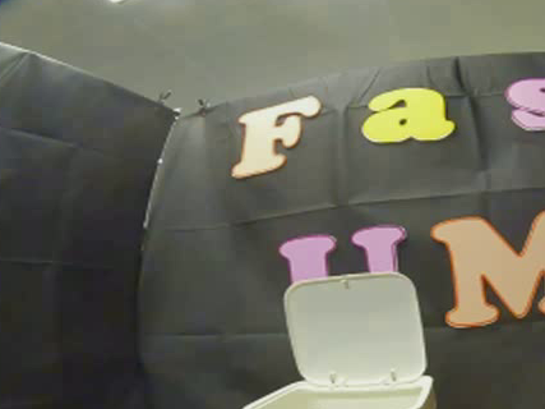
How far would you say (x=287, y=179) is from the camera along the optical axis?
1084mm

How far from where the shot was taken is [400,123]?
975 mm

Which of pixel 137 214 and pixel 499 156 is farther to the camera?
pixel 137 214

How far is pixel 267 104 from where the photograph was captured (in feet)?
4.066

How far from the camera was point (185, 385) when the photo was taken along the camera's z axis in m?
1.045

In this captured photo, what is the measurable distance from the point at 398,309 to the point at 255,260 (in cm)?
59.3

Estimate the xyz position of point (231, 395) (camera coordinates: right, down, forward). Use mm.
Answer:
(-139, 555, 965)

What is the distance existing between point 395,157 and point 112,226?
85.0 cm

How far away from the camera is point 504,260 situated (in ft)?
2.410

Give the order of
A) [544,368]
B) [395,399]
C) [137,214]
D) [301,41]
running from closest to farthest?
[395,399]
[544,368]
[137,214]
[301,41]

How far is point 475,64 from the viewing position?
3.098 ft

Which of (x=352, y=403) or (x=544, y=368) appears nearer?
(x=352, y=403)

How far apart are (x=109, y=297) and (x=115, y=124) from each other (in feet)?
2.027

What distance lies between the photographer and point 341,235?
951 millimetres

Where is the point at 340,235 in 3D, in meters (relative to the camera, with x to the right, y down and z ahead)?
(0.162, 0.085, 0.953)

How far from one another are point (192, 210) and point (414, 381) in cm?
90.5

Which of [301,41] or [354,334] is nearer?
[354,334]

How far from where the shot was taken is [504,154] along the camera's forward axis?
2.647ft

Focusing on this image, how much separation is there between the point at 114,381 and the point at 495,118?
130.6 centimetres

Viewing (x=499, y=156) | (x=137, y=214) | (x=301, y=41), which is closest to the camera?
(x=499, y=156)

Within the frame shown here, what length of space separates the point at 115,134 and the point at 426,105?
95.6cm

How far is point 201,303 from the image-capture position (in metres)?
1.096

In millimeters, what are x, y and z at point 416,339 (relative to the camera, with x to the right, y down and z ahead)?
(189, 203, 481)
